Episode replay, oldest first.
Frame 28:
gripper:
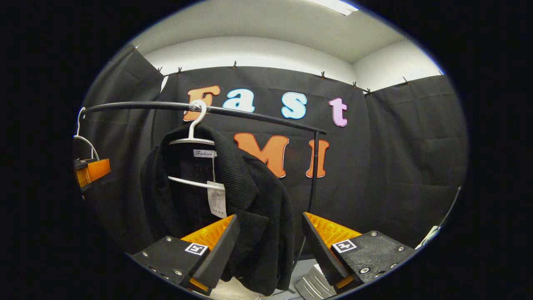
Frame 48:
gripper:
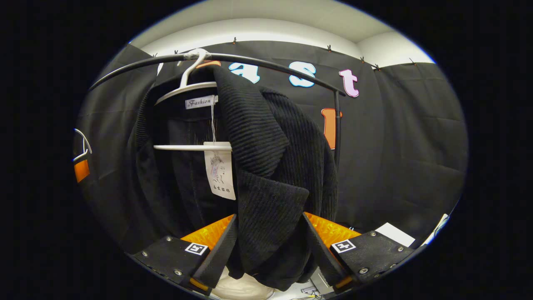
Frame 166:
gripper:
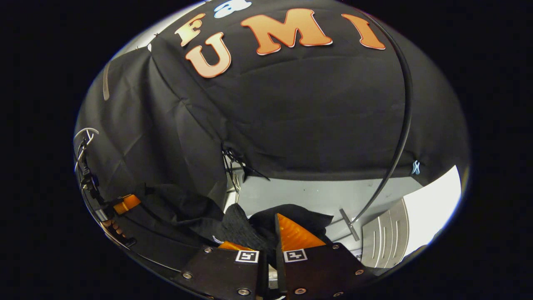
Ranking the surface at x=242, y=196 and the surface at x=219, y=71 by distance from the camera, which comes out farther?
The surface at x=242, y=196

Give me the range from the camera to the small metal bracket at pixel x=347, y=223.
0.703 m

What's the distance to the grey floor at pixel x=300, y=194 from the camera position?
1.059 m

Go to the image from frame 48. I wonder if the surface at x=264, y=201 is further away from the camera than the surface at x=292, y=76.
No

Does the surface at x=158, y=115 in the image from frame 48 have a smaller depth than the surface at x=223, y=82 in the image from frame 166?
Yes

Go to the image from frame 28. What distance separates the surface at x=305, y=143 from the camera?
0.962 m

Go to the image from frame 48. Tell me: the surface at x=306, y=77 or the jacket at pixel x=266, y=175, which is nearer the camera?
The jacket at pixel x=266, y=175

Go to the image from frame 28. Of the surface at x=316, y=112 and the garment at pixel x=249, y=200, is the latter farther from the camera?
No

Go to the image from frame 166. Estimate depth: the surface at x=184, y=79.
0.694 m

